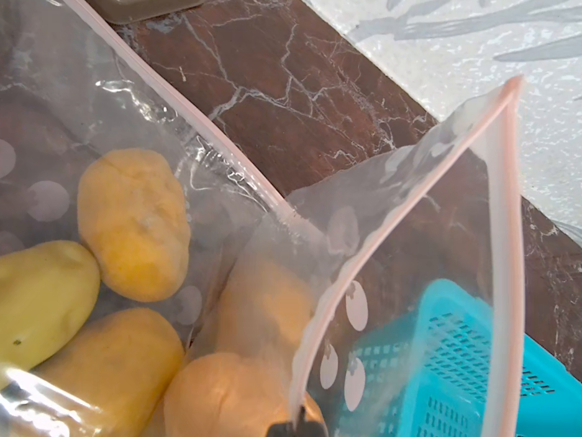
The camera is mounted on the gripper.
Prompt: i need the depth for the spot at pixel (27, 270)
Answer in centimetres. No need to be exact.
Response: Approximately 21 centimetres

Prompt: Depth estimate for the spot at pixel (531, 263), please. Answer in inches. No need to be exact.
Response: Approximately 24 inches

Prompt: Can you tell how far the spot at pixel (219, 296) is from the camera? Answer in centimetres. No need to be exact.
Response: Approximately 32 centimetres

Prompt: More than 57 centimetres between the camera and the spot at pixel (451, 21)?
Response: Nope

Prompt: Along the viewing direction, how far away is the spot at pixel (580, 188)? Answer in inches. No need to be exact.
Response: Approximately 25 inches

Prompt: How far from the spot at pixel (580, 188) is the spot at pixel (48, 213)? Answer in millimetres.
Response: Approximately 691 millimetres

